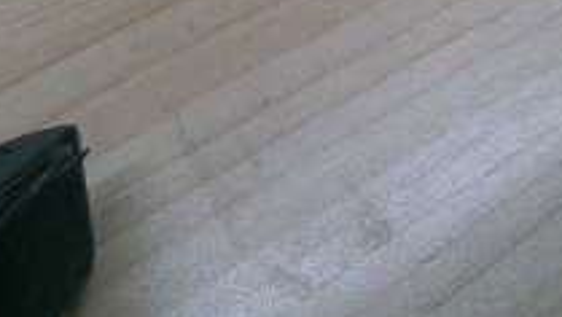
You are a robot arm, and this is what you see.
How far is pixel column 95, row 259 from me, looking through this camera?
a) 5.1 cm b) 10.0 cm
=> b)
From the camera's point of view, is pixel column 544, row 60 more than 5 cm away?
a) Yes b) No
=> a)
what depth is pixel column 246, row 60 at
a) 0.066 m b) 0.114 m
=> b)
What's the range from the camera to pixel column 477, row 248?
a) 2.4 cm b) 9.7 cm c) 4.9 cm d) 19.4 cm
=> b)
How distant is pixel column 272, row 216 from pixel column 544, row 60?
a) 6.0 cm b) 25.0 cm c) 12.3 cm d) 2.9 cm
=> a)
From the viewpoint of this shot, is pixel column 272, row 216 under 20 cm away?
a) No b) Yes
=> b)
